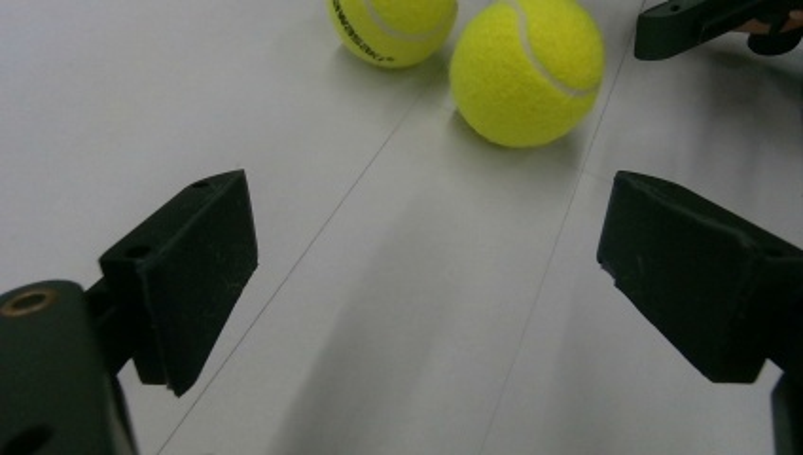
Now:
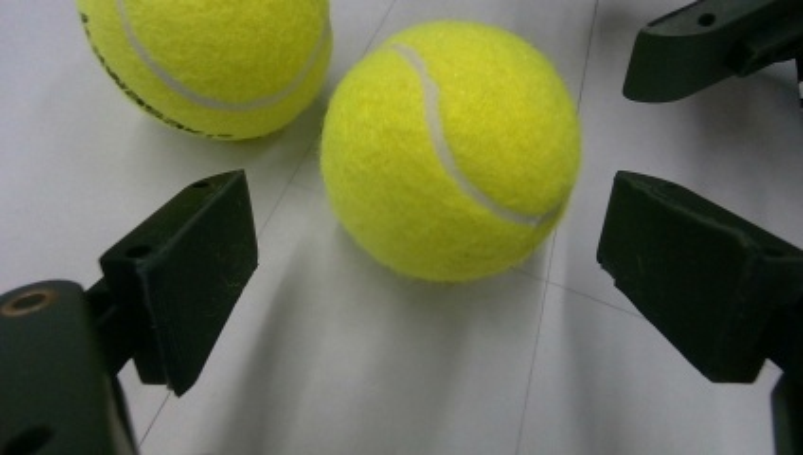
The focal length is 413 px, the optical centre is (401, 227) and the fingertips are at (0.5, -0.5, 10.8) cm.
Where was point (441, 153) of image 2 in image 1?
[525, 46]
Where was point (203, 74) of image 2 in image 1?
[395, 14]
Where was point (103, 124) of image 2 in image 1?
[310, 54]
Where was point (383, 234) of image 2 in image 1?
[488, 96]
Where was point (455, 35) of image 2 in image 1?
out of view
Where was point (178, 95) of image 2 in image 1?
[376, 26]
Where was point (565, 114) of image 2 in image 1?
[594, 36]
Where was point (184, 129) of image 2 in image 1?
[368, 53]
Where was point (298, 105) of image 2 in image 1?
[432, 47]
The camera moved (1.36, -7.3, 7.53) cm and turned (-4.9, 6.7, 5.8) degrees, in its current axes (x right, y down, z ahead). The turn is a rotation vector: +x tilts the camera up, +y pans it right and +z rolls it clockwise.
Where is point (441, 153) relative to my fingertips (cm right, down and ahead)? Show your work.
Same point in image 1: (525, 46)
Lens distortion: small
With the camera's turn undone = (525, 46) rotated by (4.9, -6.7, -5.8) degrees = (457, -2)
Parallax in y = -2 − 153 = -155 px
Pixels from centre = -2 − 227 = -229 px
Depth = (focal length × move down − pixels from centre × move ahead) / parallax = (413 × (-7.3) − (-229) × 7.53) / (-155) = (-3014.9 − (-1724.37)) / (-155) = -1290.53 / (-155) = 8.3 cm
Right of the camera = (x − centre x) × depth / focal length = (441 − 401) × 8.3 / 413 = 0.8 cm
Down from the camera = (y − centre y) × depth / focal length = (153 − 227) × 8.3 / 413 = -1.5 cm
From the fingertips = (right, down, depth) − fingertips = (0.8, -1.5, 8.3) − (0.5, -0.5, 10.8) = (0.3, -1.0, -2.5) cm
If I closed now, would that point be between the fingertips? maybe
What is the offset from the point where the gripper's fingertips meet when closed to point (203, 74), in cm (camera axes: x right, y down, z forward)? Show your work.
Same point in image 1: (395, 14)
Lens distortion: small
With the camera's turn undone = (395, 14) rotated by (4.9, -6.7, -5.8) degrees = (320, -31)
Parallax in x = 320 − 203 = 117 px
Pixels from centre = 320 − 401 = -81 px
Depth = (focal length × move right − pixels from centre × move ahead) / parallax = (413 × 1.36 − (-81) × 7.53) / 117 = (561.68 − (-609.93)) / 117 = 1171.61 / 117 = 10.0 cm
Right of the camera = (x − centre x) × depth / focal length = (203 − 401) × 10.0 / 413 = -4.8 cm
Down from the camera = (y − centre y) × depth / focal length = (74 − 227) × 10.0 / 413 = -3.7 cm
From the fingertips = (right, down, depth) − fingertips = (-4.8, -3.7, 10.0) − (0.5, -0.5, 10.8) = (-5.3, -3.2, -0.8) cm
If I closed now, would that point be between the fingertips? no
